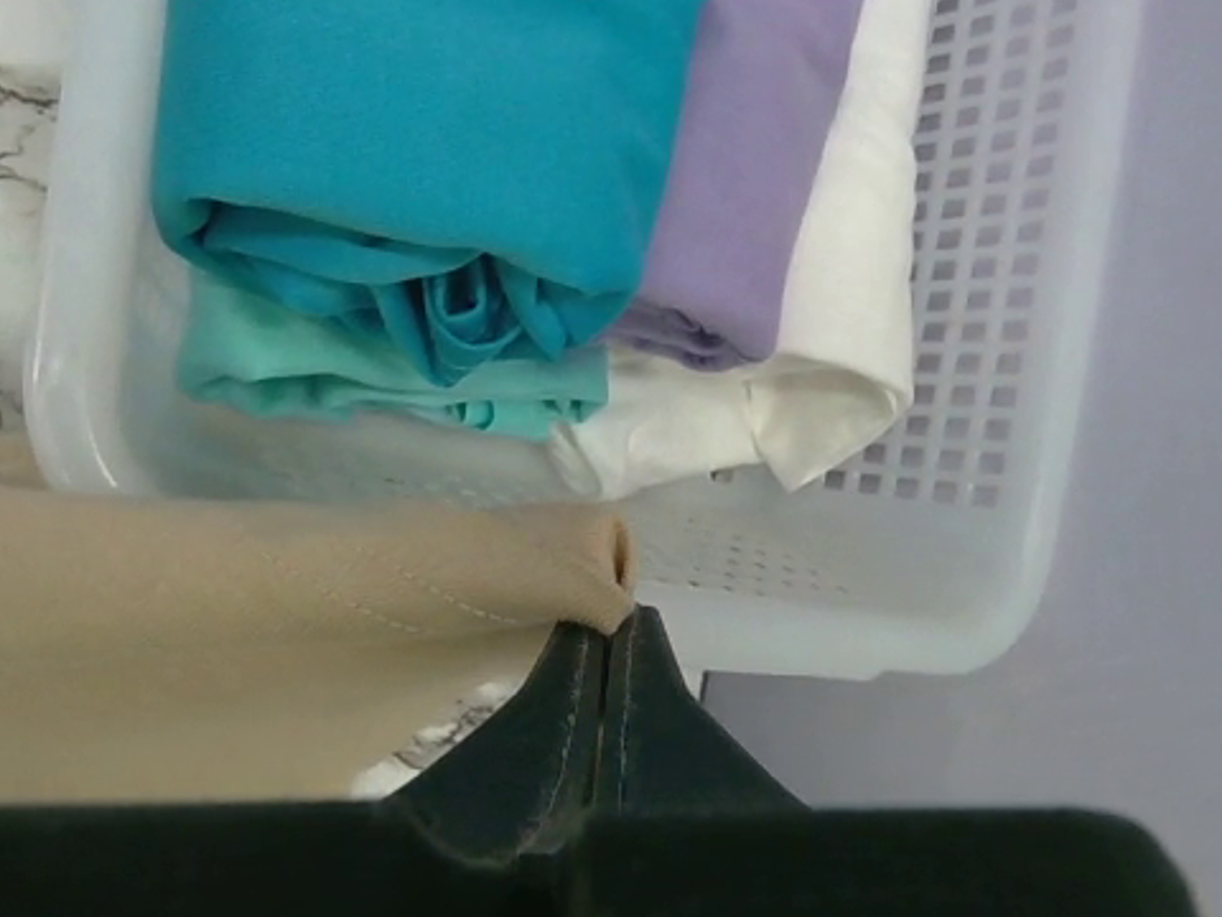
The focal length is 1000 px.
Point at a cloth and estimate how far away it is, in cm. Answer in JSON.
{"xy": [421, 108], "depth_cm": 16.8}
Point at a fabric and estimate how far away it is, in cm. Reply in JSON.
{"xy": [255, 357], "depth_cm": 21.6}
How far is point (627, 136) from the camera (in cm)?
18.9
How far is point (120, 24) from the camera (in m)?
0.166
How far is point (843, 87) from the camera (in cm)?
27.4
